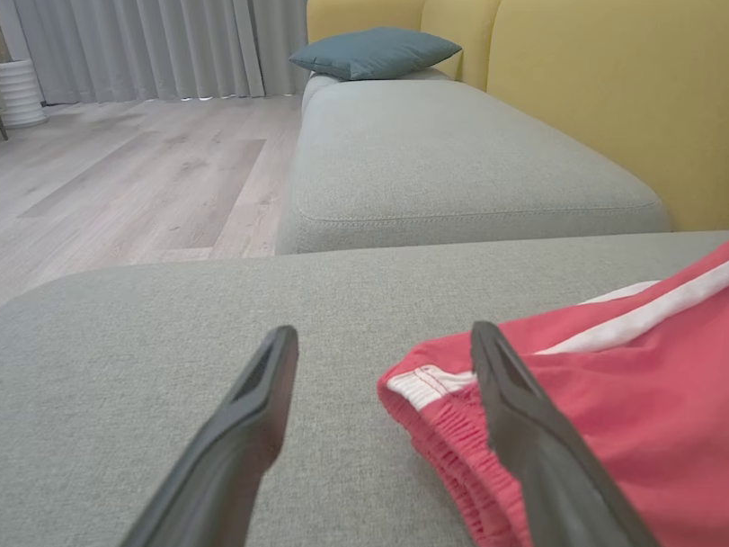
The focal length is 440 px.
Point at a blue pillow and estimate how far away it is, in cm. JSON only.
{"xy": [373, 50], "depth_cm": 151.5}
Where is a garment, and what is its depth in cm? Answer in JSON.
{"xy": [723, 424], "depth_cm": 14.7}
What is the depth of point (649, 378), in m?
0.21
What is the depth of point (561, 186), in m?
0.61
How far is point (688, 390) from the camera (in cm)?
18.6
